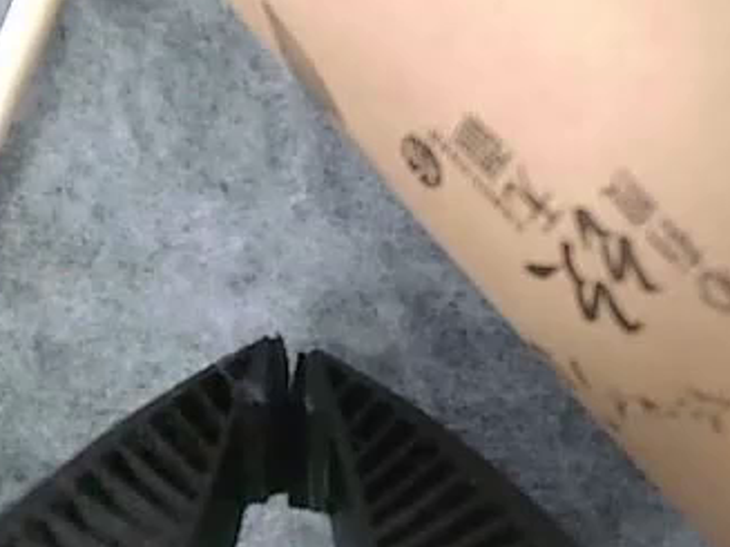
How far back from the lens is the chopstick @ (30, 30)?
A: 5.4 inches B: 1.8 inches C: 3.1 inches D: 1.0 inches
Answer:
A
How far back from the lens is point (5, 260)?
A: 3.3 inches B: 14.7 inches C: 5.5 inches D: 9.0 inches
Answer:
C
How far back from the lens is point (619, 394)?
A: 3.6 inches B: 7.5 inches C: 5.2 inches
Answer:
A
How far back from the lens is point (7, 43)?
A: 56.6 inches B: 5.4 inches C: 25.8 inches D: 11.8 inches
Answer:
B
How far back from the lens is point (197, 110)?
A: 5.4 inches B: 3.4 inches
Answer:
A
